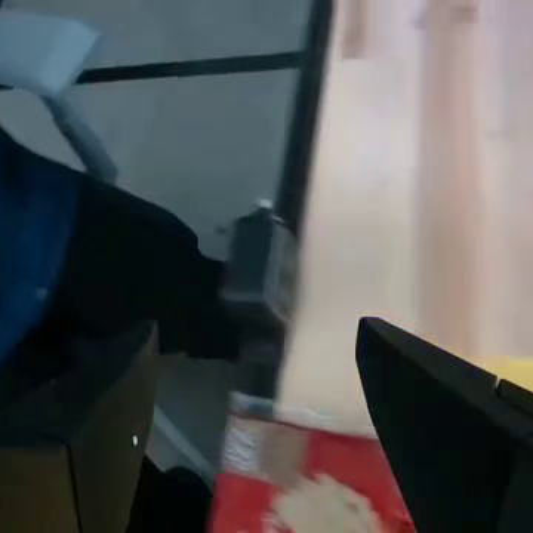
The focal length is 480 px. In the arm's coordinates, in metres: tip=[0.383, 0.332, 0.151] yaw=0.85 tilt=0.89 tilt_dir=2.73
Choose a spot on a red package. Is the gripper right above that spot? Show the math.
Red package: pixel (314, 481)
Spot straight below the gripper: (354, 434)
Gap right in the image ≈ -0.021 m
Gap up in the image ≈ -0.021 m
Image right, in the arm's axes = (cos(yaw), sin(yaw)) = (cos(0.85), sin(0.85)) = (0.660, 0.751)
Image up, in the arm's axes = (-sin(yaw), cos(yaw)) = (-0.751, 0.660)
Move = gap right * image right + gap up * image up = -0.021 * (0.660, 0.751) + (-0.021) * (-0.751, 0.660) = (0.002, -0.030) m
Goal = tip + move = (0.383, 0.332) + (0.002, -0.030) = (0.385, 0.302) m
Distance to move = sqrt(0.002^2 + (-0.030)^2) = 0.030 m
Lined up (within 0.02 m)? 0.030 >= 0.02, so no
